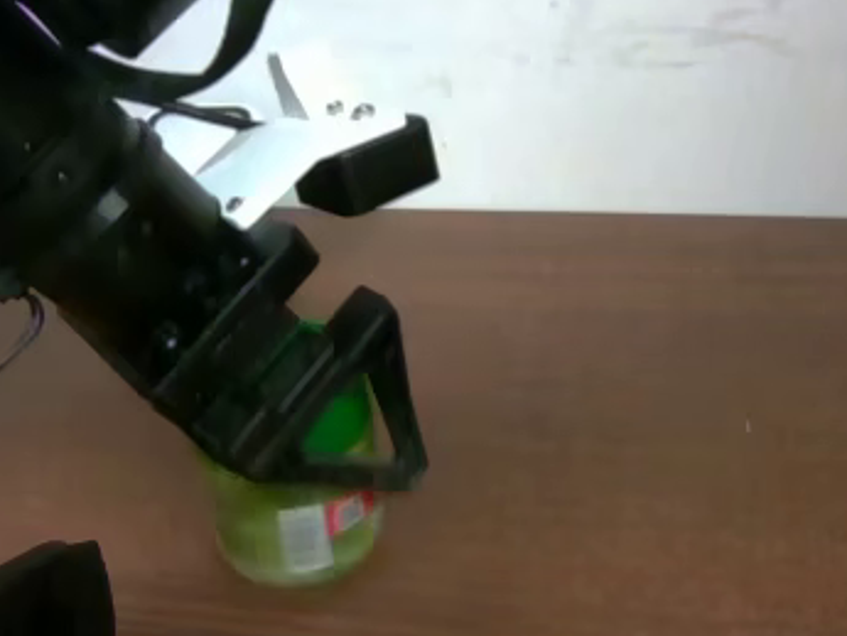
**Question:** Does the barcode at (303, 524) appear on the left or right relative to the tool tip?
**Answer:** Left

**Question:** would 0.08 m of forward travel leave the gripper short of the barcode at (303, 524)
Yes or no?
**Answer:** Yes

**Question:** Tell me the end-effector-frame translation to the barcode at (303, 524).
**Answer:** 0.067 m left, then 0.122 m down, then 0.157 m forward

